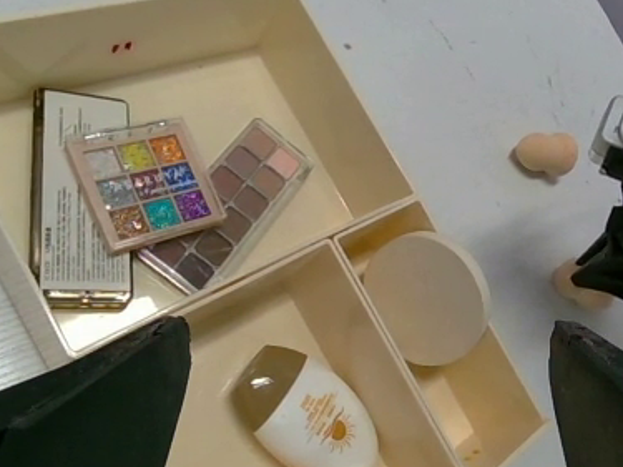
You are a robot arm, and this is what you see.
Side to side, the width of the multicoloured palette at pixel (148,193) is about 6.8 centimetres.
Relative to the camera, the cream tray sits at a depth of 45.9 centimetres.
